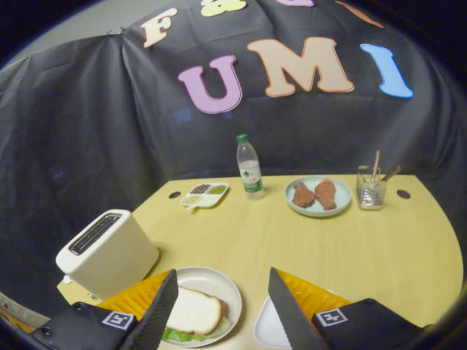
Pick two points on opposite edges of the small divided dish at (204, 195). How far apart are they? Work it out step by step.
Real size: about 16.3 cm
Edge pixels: (182, 197), (225, 194)
Size in pixels = sqrt((225 - 182)^2 + (197 - 194)^2) = 43 px
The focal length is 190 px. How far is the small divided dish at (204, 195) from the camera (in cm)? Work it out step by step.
Depth = focal length * real size / size in pixels = 190 * 16.3 / 43 = 72.0 cm
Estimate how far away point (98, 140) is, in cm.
68.7
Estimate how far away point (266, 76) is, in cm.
52.4
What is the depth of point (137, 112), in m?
0.786
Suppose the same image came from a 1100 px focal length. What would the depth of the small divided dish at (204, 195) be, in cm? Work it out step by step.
Depth = focal length * real size / size in pixels = 1100 * 16.3 / 43 = 417.0 cm
